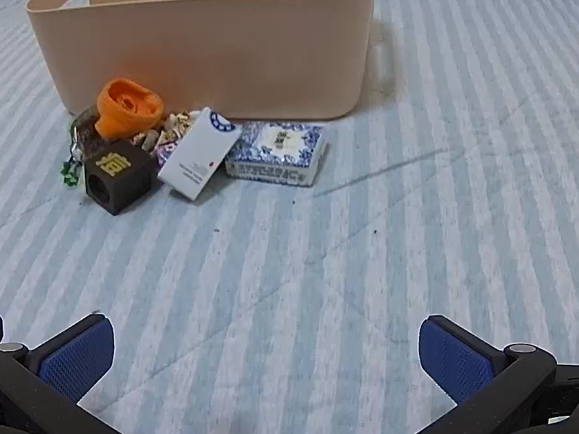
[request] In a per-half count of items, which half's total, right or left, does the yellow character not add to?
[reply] Right.
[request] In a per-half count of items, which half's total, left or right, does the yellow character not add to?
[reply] Right.
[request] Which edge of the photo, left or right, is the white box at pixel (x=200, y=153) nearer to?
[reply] Left.
